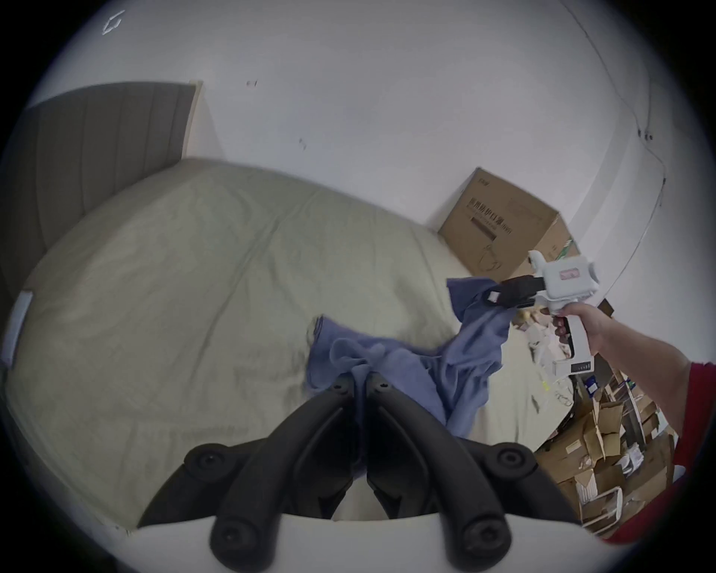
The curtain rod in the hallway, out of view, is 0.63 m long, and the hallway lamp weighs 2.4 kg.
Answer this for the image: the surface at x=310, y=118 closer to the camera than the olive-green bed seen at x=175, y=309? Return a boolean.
False
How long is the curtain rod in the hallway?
The curtain rod in the hallway is 0.63 m long.
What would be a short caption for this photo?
Two grippers handling cloth on a bed
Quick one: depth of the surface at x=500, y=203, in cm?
Approximately 84.5 centimetres
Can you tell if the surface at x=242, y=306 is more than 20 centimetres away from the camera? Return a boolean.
True
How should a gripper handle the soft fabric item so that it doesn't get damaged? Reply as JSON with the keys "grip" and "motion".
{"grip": "pinch an edge of the fabric gently but firmly", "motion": "lift slowly and avoid yanking or snagging it"}
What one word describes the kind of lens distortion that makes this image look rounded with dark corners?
Fisheye
